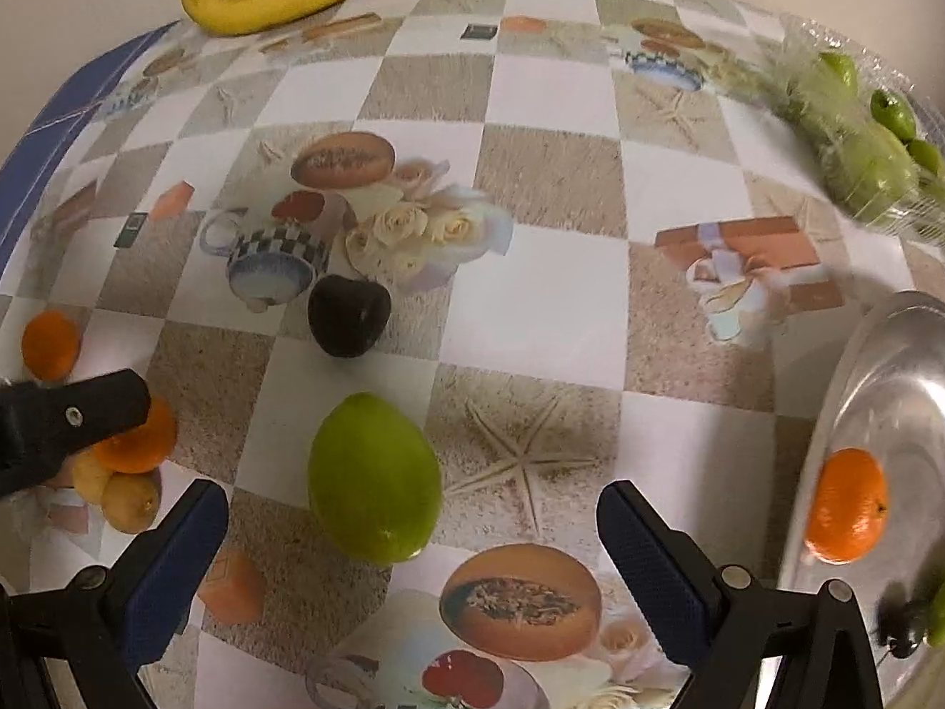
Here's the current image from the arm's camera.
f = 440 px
**For a two-finger grasp, how wide is the lime at (373, 468)? In cm, please.**
4

**How far into the scene is the lime at (373, 468), counting from the camera? In cm, please.**
11

